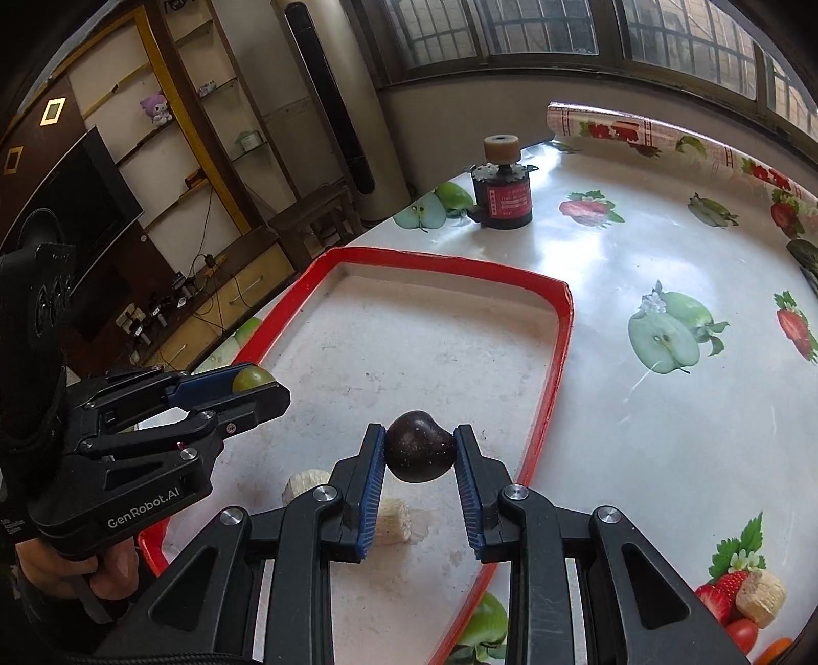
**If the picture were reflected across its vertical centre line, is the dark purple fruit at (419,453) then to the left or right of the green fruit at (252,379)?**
left

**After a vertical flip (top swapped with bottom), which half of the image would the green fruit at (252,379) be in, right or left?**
left

